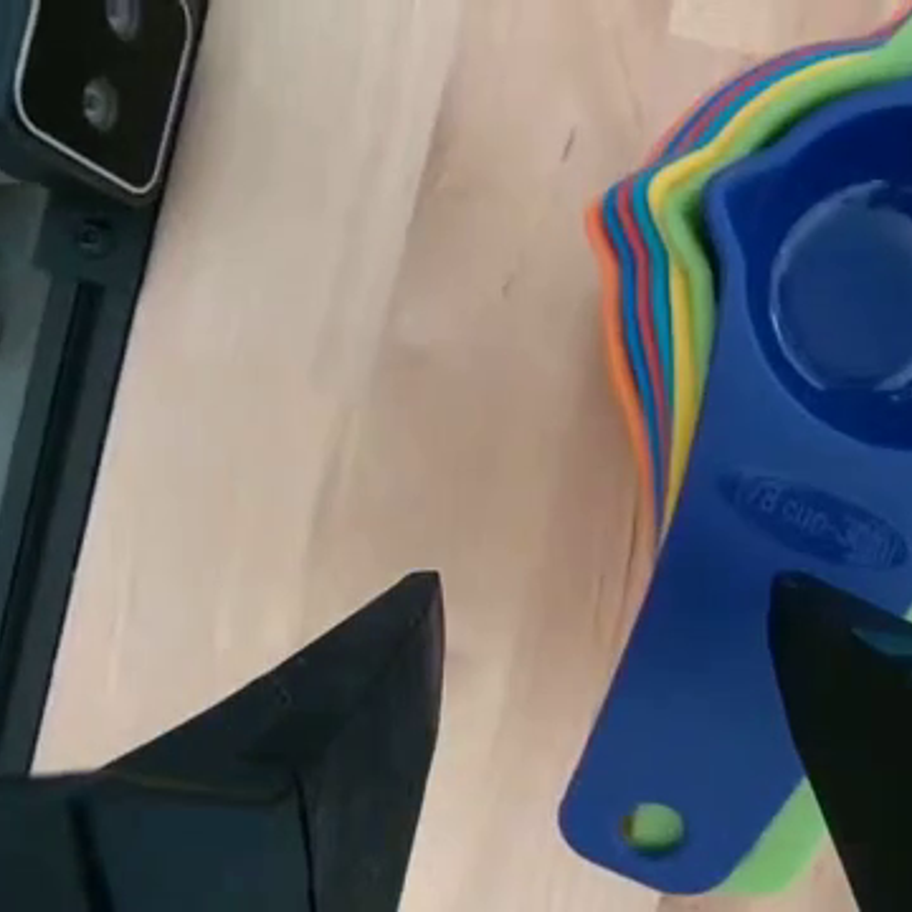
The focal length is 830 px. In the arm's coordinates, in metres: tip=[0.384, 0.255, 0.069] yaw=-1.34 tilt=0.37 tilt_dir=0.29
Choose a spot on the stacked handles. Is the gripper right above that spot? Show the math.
Stacked handles: pixel (723, 685)
Spot straight below the gripper: (596, 545)
Offset right in the picture ≈ 0.016 m
Offset up in the picture ≈ -0.015 m
Picture right, in the arm's axes = (cos(yaw), sin(yaw)) = (cos(-1.34), sin(-1.34)) = (0.229, -0.973)
Picture up, in the arm's axes = (-sin(yaw), cos(yaw)) = (0.973, 0.229)
Move = offset right · picture right + offset up · picture up = 0.016 · (0.229, -0.973) + (-0.015) · (0.973, 0.229) = (-0.011, -0.019) m
Target = tip + move = (0.384, 0.255) + (-0.011, -0.019) = (0.373, 0.236) m
Distance to move = √((-0.011)² + (-0.019)²) = 0.022 m
Lined up (within 0.02 m)? 0.022 ≥ 0.02, so no
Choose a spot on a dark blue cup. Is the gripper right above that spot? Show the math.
Dark blue cup: pixel (890, 254)
Spot straight below the gripper: (596, 545)
Offset right in the picture ≈ 0.042 m
Offset up in the picture ≈ 0.050 m
Picture right, in the arm's axes = (cos(yaw), sin(yaw)) = (cos(-1.34), sin(-1.34)) = (0.229, -0.973)
Picture up, in the arm's axes = (-sin(yaw), cos(yaw)) = (0.973, 0.229)
Move = offset right · picture right + offset up · picture up = 0.042 · (0.229, -0.973) + 0.050 · (0.973, 0.229) = (0.058, -0.029) m
Target = tip + move = (0.384, 0.255) + (0.058, -0.029) = (0.442, 0.226) m
Distance to move = √(0.058² + (-0.029)²) = 0.065 m
Lined up (within 0.02 m)? 0.065 ≥ 0.02, so no
